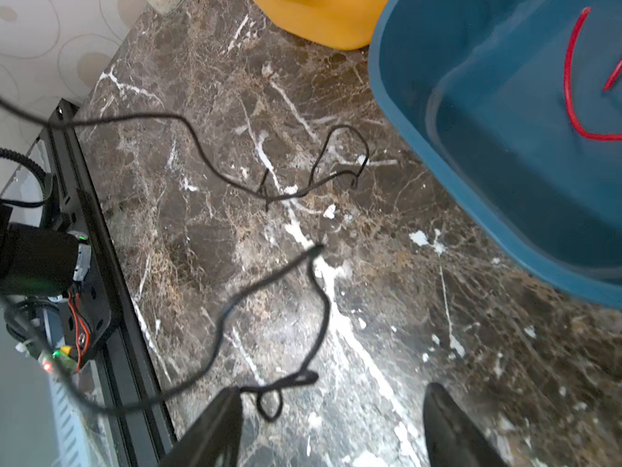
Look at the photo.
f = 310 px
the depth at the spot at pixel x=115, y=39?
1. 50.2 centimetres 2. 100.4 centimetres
1
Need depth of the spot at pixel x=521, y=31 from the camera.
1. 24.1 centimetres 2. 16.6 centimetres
2
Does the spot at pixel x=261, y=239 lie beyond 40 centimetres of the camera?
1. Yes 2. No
2
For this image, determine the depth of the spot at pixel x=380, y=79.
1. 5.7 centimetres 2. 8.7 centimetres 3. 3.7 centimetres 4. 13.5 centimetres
4
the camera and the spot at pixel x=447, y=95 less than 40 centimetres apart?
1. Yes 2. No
1
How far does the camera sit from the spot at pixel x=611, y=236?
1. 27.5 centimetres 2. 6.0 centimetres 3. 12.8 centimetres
3
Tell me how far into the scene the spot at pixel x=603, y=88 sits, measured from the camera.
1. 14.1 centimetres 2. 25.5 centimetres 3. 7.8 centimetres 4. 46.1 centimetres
1
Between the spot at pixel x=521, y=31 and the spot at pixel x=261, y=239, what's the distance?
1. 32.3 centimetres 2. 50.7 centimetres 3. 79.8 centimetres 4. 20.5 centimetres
4
